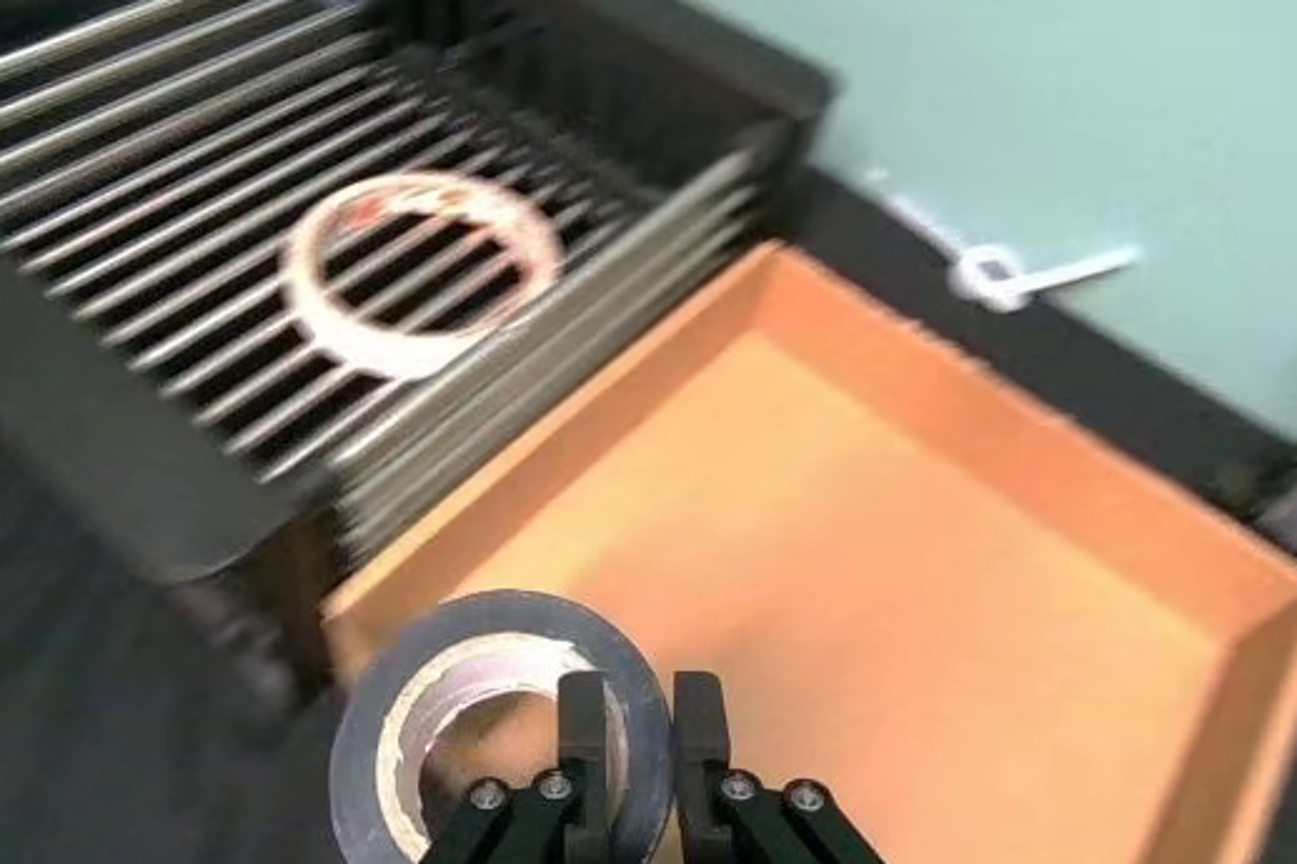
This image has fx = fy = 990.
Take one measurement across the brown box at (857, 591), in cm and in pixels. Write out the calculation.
Actual size: about 20.7 cm
Opposite edges: (524, 441), (1282, 783)
Size in pixels = sqrt((1282 - 524)^2 + (783 - 441)^2) = 832 px
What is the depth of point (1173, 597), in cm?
30.9
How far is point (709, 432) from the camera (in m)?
0.339
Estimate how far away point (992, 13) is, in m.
0.356
